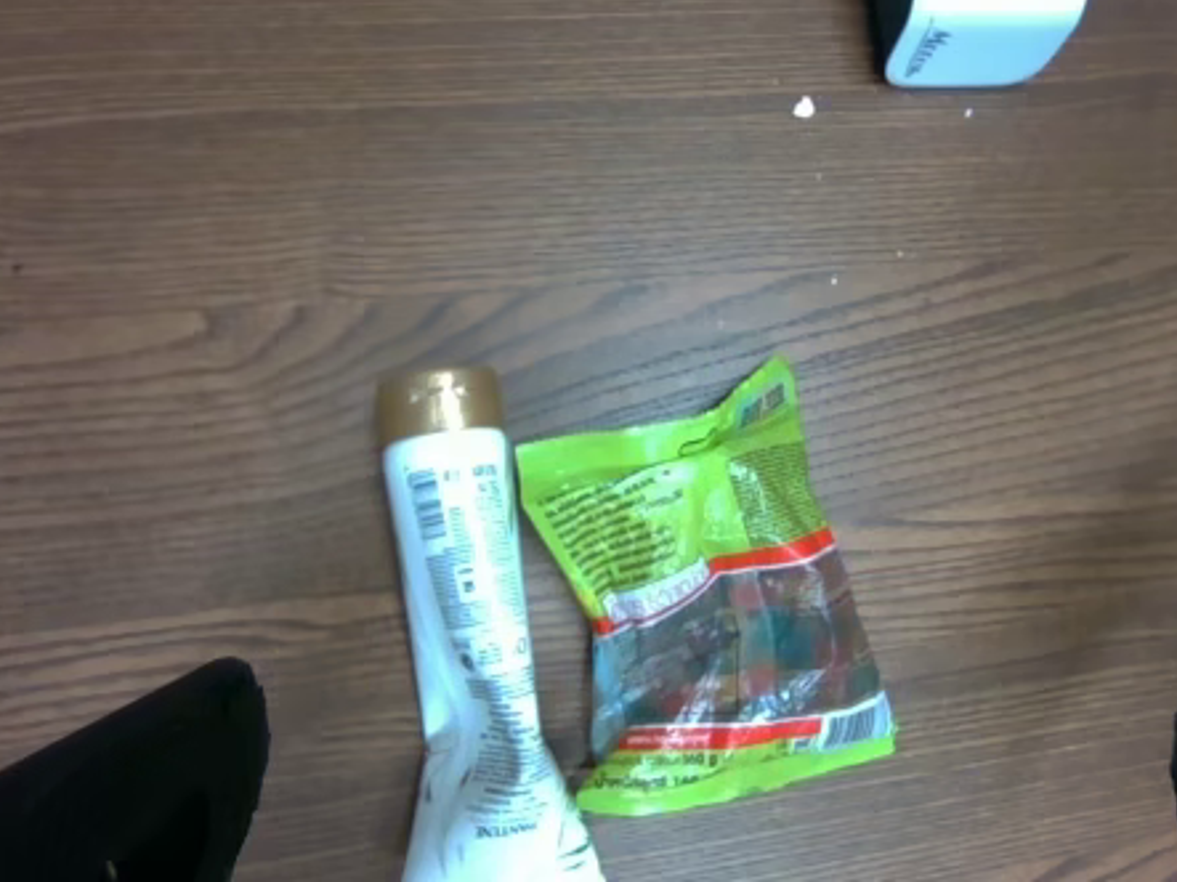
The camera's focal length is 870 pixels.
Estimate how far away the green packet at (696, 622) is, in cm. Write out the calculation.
Real size ≈ 15.1 cm
Endpoints: (640, 428), (746, 793)
Apparent size = √((746 − 640)² + (793 − 428)²) = 380 px
Distance from the camera = focal length × real size ÷ apparent size = 870 × 15.1 ÷ 380 = 34.6 cm
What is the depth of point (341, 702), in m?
0.342
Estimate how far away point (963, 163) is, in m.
0.441
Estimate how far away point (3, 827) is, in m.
0.062
